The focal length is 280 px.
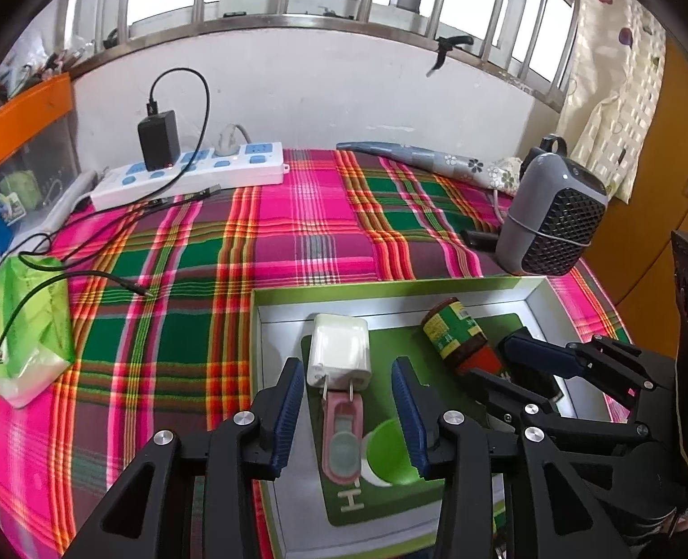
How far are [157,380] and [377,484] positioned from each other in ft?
0.469

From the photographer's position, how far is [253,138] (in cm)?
43.2

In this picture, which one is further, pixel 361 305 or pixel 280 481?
pixel 361 305

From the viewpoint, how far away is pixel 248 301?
185mm

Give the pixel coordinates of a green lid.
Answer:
(390,451)

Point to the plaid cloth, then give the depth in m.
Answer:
(266, 240), 0.223 m

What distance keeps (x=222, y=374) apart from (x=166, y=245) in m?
0.142

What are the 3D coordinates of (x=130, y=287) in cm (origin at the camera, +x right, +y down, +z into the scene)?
(-16.5, 0.3, 16.8)

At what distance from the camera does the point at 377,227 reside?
0.866 feet

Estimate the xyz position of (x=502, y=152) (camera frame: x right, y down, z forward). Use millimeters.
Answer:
(411, -336, 581)

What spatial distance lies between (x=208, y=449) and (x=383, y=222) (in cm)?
24.9

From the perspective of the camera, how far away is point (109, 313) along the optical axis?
0.513ft

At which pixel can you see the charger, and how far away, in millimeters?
[340,354], 139 millimeters

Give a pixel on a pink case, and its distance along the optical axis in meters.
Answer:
(342,437), 0.114 meters

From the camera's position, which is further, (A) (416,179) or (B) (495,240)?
(A) (416,179)

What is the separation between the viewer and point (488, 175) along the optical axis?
1.140 feet

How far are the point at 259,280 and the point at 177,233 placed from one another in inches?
4.22

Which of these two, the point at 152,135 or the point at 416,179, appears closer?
the point at 152,135

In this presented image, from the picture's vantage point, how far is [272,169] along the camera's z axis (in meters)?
0.280

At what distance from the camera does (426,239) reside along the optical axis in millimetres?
249

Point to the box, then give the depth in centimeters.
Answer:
(536,298), 20.9 centimeters

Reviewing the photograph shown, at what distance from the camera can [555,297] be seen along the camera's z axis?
18.7cm
